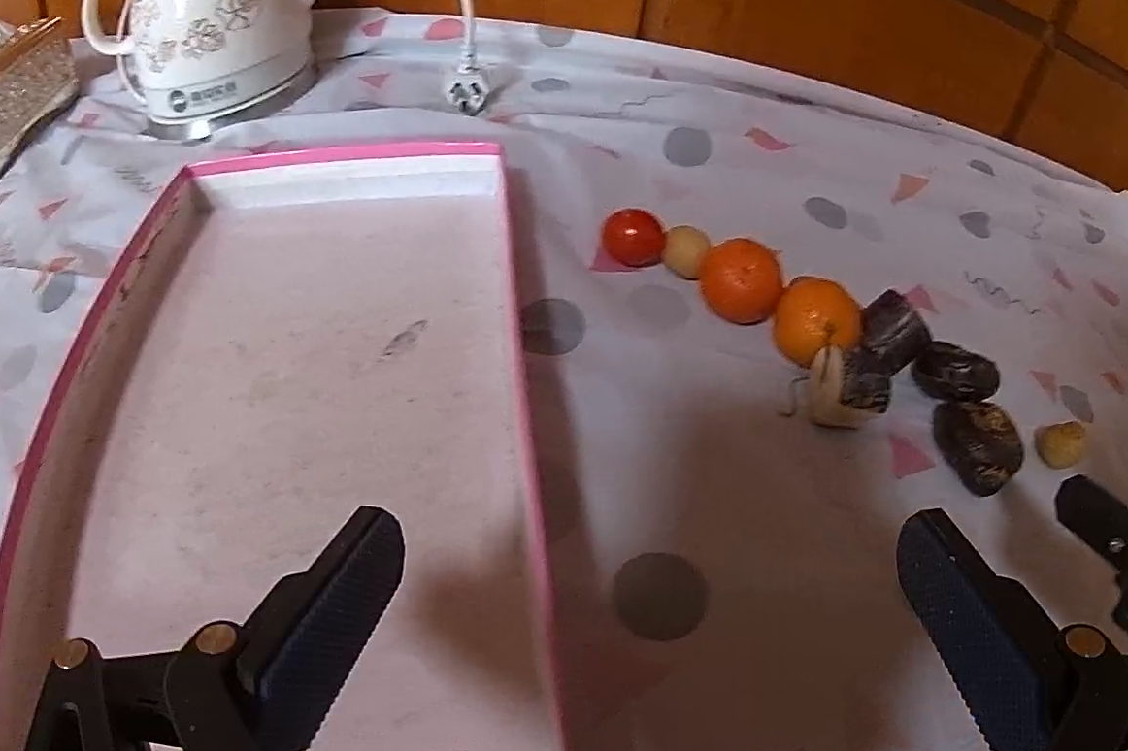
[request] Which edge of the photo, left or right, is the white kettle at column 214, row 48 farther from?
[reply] right
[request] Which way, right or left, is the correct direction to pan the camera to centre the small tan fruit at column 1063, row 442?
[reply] right
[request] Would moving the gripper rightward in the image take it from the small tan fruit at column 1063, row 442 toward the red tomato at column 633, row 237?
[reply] no
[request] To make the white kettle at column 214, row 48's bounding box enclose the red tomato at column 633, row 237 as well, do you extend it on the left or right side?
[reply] right
